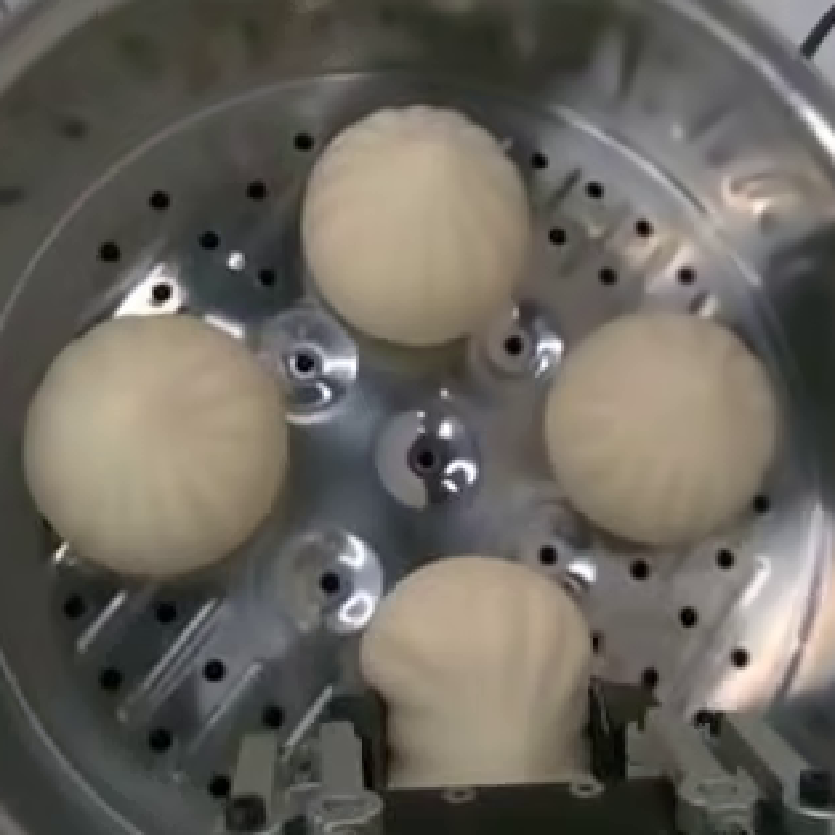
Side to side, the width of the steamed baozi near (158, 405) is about 3 inches.
